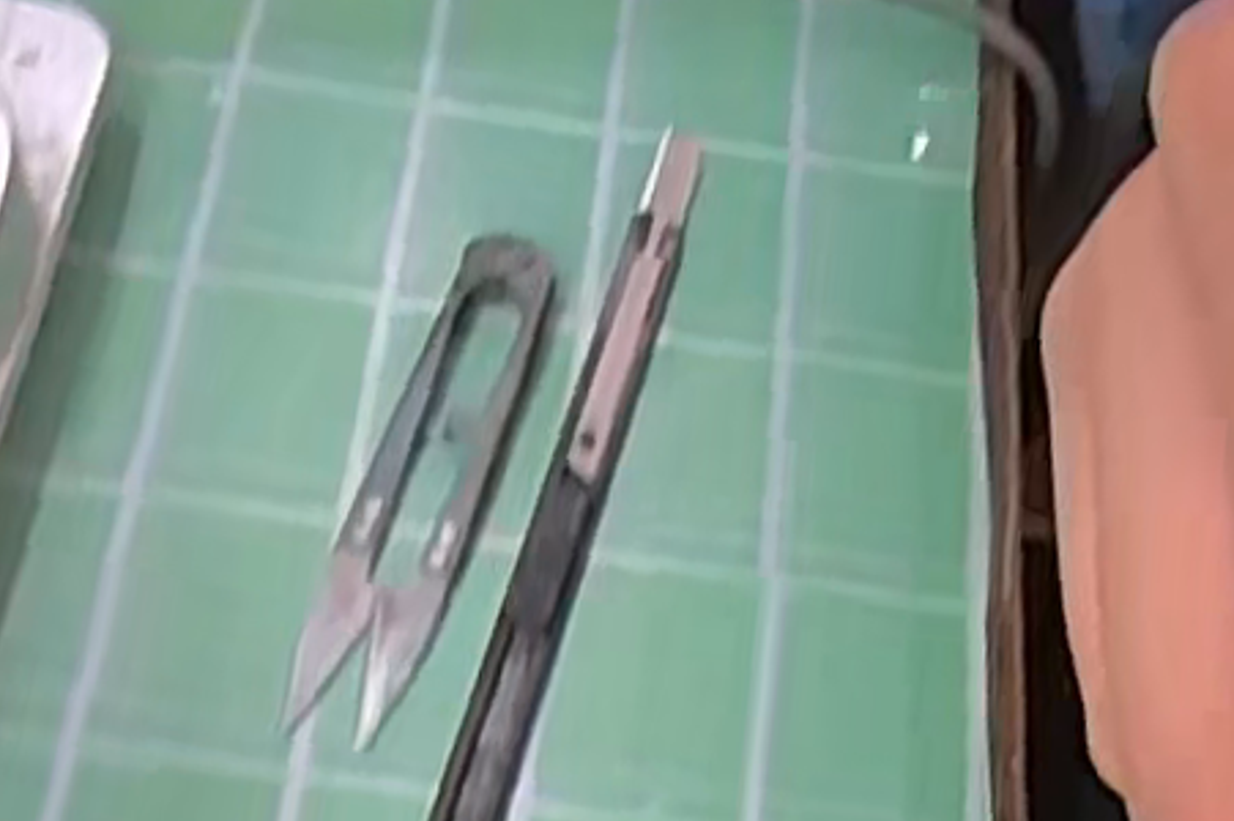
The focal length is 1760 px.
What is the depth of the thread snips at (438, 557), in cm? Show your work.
Edge pixels: (502, 233), (296, 729)
True span ≈ 9.6 cm
Span in pixels = √((502 - 296)² + (729 - 233)²) = 537 px
Distance = focal length × true span / span in pixels = 1760 × 9.6 / 537 = 31.5 cm
